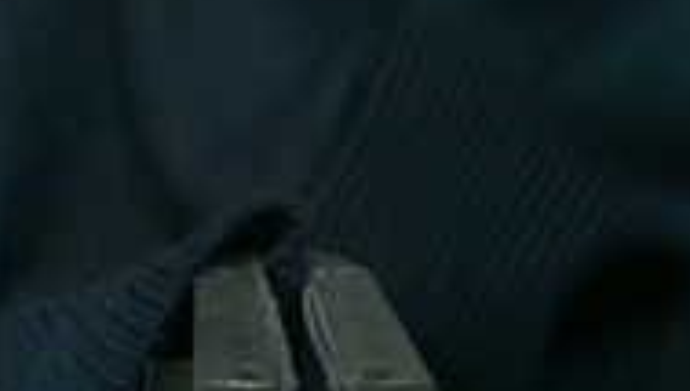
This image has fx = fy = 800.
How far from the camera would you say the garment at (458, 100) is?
19.1 centimetres

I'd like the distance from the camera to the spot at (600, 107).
19.3 centimetres

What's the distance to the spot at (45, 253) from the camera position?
17.9 centimetres

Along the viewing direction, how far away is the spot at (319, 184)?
18.1 centimetres

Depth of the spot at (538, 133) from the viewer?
18.9 centimetres

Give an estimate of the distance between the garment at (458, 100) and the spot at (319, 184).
3.8 centimetres

